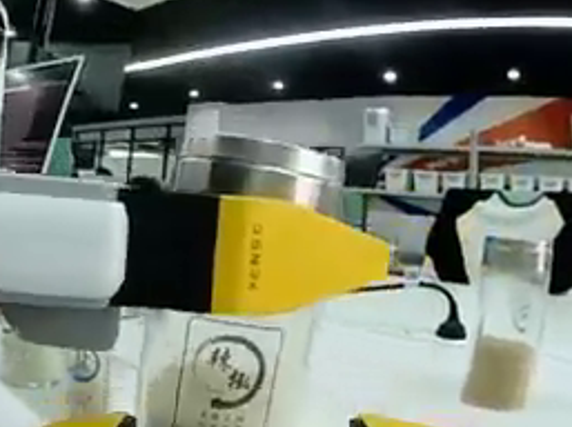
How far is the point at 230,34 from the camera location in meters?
4.75

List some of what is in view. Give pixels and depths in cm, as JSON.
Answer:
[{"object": "seasoning bottle", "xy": [225, 376], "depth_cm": 12.6}]

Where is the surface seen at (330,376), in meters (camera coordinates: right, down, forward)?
(0.038, 0.133, 0.366)

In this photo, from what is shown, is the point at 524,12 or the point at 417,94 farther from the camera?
the point at 417,94

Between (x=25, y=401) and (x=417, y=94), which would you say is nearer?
(x=25, y=401)

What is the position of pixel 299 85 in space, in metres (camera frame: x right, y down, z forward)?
(0.173, -1.528, 5.491)

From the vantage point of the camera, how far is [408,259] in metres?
4.61

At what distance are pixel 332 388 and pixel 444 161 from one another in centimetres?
512.7

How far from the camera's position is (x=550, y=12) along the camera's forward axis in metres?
3.50

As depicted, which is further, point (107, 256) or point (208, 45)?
point (208, 45)

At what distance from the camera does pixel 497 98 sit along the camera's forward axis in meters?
4.95

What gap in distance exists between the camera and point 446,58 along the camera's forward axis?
5.02 m

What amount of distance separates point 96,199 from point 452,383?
35.1 cm

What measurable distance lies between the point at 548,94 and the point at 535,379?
5.24 m

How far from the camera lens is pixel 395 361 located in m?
0.42

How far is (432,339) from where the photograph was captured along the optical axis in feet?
1.67

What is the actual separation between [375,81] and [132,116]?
3.04 meters

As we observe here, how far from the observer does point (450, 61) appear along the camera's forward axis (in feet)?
16.57
